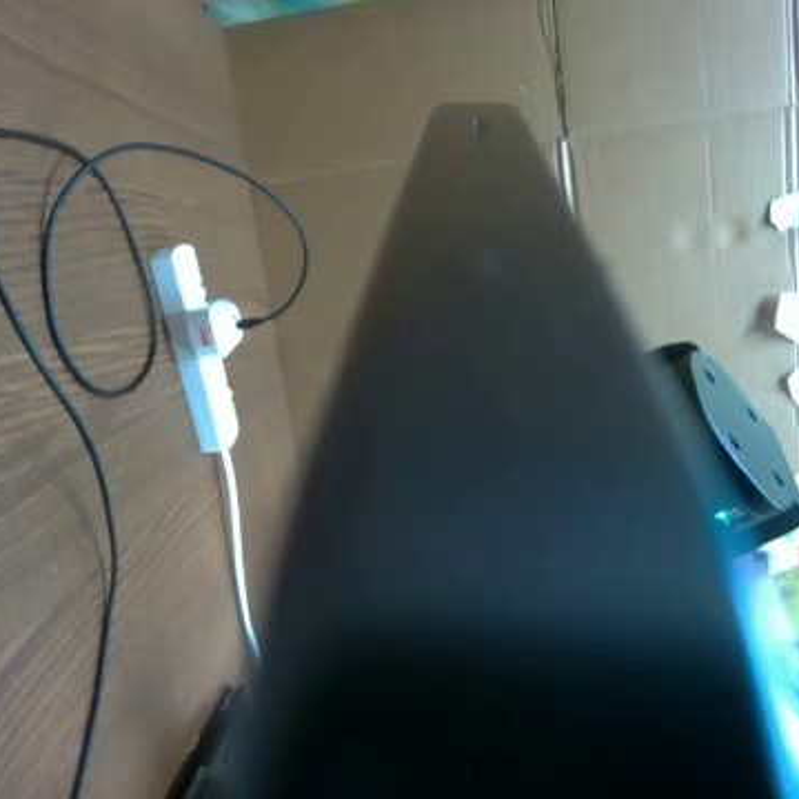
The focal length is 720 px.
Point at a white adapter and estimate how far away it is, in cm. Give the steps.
Location: (203, 331)
Opposite edges: (181, 244), (236, 438)
Span in the image = sqrt((236 - 181)^2 + (438 - 244)^2) = 202 px
Real span: about 20.4 cm
Depth = focal length * real span / span in the image = 720 * 20.4 / 202 = 72.7 cm
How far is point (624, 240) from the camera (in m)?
0.999
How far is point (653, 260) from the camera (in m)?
1.002
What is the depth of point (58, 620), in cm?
46.8
